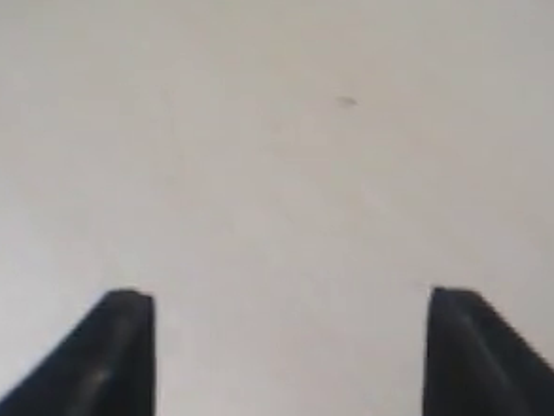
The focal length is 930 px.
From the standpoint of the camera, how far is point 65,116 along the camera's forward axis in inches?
15.11

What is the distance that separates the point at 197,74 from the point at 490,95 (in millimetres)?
130

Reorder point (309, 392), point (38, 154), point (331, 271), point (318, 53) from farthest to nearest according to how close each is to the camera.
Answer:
point (318, 53)
point (38, 154)
point (331, 271)
point (309, 392)

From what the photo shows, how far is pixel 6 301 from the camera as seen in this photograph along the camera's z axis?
12.38 inches

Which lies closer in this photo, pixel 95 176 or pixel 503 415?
pixel 503 415

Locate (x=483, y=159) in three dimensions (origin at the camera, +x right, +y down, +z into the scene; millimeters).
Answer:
(84, -20, 377)

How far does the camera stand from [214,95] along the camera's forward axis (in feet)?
1.306

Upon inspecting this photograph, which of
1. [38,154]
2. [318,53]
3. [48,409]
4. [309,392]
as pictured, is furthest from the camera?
[318,53]

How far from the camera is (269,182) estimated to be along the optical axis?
361 millimetres

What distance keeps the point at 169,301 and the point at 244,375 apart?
38 millimetres

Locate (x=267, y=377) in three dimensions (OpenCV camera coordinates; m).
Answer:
(-0.003, 0.052, 0.298)

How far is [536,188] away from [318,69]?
112mm

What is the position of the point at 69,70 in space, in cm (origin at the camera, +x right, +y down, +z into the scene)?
(-9.1, -6.0, 40.6)

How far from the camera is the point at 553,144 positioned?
38.7 centimetres

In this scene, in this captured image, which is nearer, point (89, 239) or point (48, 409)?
point (48, 409)

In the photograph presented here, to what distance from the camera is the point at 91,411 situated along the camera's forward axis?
3.54 inches

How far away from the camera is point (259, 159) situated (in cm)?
37.0

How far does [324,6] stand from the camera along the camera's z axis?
0.455 m

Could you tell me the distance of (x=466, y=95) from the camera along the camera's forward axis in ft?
1.337

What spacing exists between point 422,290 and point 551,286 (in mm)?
46

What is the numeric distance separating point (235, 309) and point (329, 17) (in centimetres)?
18.7

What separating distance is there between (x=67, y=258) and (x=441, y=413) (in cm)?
23.5

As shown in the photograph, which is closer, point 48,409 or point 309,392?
point 48,409
